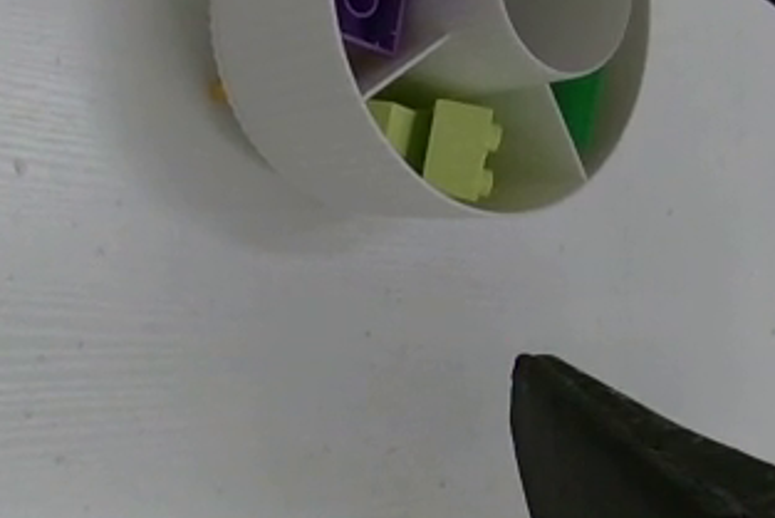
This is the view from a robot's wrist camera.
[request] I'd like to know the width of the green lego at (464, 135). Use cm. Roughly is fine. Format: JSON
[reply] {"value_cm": 2}
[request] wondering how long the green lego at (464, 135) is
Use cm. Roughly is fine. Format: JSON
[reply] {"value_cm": 3}
